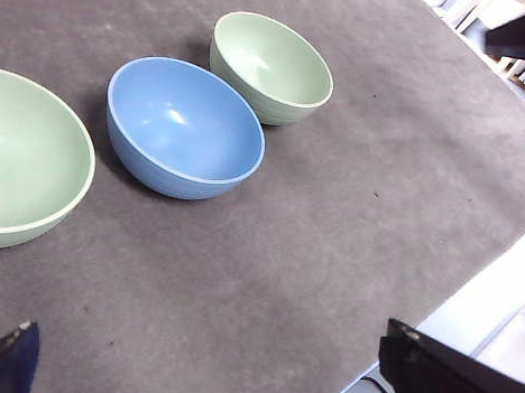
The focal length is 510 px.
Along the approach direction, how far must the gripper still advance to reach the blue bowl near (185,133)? 36.5 cm
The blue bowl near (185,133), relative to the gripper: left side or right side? left
